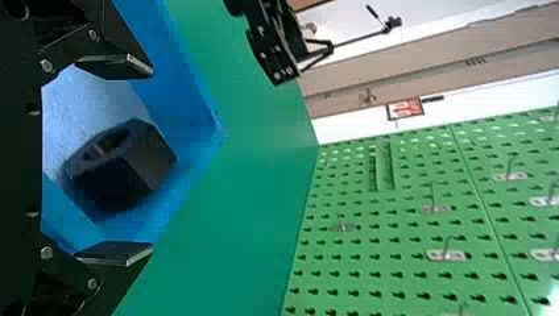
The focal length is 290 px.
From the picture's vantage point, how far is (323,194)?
38.20 inches

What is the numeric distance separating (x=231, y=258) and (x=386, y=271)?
383 millimetres

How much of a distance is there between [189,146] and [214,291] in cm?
25.5

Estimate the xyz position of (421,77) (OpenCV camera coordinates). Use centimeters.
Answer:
(84.3, -50.3, 169.8)

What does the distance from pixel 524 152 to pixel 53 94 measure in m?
1.07

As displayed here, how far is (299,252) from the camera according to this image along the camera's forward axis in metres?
0.81

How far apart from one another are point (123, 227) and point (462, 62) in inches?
76.89

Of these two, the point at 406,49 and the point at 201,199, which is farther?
the point at 406,49

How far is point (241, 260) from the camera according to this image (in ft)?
1.83

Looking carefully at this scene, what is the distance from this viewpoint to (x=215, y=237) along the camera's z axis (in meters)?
0.50

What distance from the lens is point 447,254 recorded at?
2.142 feet

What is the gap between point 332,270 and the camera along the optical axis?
2.380 ft

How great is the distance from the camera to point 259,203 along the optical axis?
2.162ft

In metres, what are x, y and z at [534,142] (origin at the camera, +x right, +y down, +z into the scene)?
(0.747, -0.052, 0.828)

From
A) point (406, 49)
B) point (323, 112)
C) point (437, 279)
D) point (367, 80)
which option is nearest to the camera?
point (437, 279)

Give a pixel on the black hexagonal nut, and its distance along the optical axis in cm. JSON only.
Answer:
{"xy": [124, 165], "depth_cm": 25.9}

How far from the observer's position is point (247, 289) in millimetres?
560

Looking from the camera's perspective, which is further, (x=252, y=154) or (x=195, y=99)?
(x=252, y=154)
